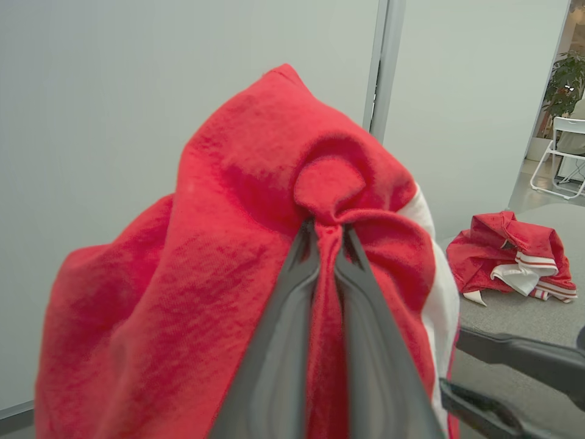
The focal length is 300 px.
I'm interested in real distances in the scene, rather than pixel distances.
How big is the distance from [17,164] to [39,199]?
5.6 cm

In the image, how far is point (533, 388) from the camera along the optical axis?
1.149 ft

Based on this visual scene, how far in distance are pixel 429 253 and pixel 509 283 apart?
44.6cm

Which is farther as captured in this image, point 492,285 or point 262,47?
point 262,47

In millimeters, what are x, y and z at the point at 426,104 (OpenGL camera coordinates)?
(388, 333, -813)

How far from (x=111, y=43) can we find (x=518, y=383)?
2.388ft

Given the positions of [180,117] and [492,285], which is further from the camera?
[180,117]

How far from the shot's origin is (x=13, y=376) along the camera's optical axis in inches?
20.55

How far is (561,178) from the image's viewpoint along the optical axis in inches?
124.35

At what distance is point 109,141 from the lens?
47.0 cm

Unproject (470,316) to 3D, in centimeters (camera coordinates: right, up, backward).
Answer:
(27.5, -15.1, -43.8)

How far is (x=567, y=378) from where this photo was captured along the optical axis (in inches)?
5.12

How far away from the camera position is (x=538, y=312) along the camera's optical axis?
16.35 inches

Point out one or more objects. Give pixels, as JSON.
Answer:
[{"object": "red garment", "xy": [220, 255]}]

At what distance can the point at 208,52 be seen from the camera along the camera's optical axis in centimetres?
48.7

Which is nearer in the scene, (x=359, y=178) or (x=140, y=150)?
(x=359, y=178)

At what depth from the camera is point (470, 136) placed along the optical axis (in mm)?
988

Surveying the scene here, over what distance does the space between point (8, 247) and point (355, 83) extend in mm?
706
